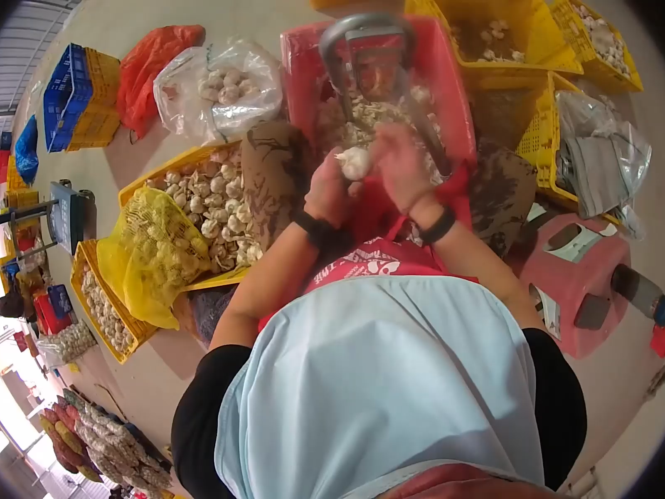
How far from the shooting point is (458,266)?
1.098 ft

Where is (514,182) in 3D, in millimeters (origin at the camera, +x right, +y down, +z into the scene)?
(347, -126, 383)

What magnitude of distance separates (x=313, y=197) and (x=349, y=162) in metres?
0.07

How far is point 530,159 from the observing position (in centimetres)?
57.2

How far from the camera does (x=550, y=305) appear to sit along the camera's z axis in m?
0.47

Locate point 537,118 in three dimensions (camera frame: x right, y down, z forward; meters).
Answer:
(0.625, -0.392, 0.504)

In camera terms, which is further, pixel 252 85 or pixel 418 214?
pixel 252 85

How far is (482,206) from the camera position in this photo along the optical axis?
416 millimetres

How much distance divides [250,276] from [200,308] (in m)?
0.42

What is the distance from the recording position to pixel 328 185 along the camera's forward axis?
352 millimetres

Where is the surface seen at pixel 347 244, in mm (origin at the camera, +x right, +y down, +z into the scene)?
(24, -8, 412)

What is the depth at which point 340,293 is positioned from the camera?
0.760ft

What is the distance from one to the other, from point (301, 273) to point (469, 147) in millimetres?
466

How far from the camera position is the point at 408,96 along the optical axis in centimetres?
58.0

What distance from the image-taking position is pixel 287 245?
1.142ft

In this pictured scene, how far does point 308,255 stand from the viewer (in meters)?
0.37

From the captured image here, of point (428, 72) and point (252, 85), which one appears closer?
point (252, 85)

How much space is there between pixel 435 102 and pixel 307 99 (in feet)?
1.16

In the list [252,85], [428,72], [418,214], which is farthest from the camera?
[428,72]

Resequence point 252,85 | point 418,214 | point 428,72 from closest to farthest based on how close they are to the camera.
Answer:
point 418,214, point 252,85, point 428,72

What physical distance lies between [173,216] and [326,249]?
0.45 metres

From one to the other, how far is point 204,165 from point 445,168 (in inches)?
26.25
